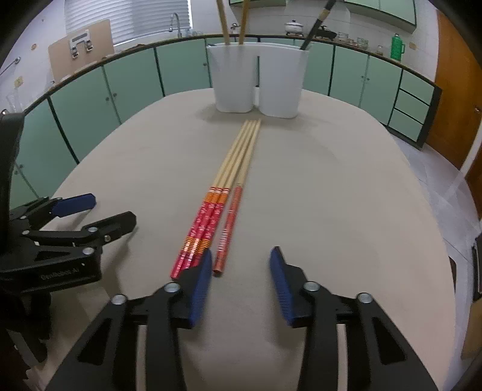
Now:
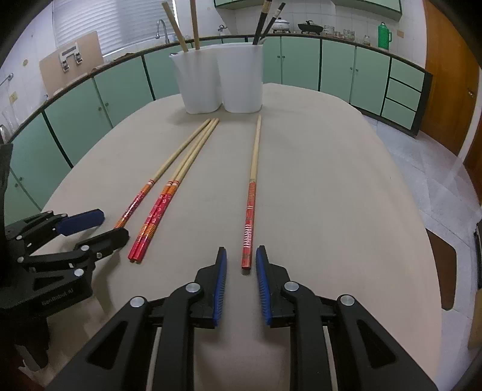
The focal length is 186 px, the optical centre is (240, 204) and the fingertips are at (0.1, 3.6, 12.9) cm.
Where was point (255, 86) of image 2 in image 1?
[295, 91]
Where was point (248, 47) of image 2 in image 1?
[294, 49]
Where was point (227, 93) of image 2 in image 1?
[265, 95]
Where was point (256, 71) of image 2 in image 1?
[299, 75]
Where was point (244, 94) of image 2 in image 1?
[283, 98]
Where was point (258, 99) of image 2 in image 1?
[296, 105]
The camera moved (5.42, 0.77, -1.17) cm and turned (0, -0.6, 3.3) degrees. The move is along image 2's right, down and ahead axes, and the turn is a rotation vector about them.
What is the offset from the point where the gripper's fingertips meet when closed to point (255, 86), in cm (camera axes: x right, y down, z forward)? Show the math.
In image 1: (295, 91)
Lens distortion: too large to triangulate
Depth by eye ≈ 25.2 cm
Right of the camera ≈ 2.3 cm
Down from the camera ≈ -18.8 cm
From the fingertips = (right, down, depth) - fingertips = (2.3, -18.8, 25.2) - (0.1, 3.6, 12.9) = (2.2, -22.4, 12.3) cm
Would closing now pinch that exact spot? no
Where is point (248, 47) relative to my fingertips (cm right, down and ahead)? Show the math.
In image 1: (294, 49)
Lens distortion: too large to triangulate
Depth by eye ≈ 19.1 cm
Right of the camera ≈ 1.1 cm
Down from the camera ≈ -22.3 cm
From the fingertips = (right, down, depth) - fingertips = (1.1, -22.3, 19.1) - (0.1, 3.6, 12.9) = (1.0, -25.9, 6.2) cm
Would closing now pinch that exact spot? no
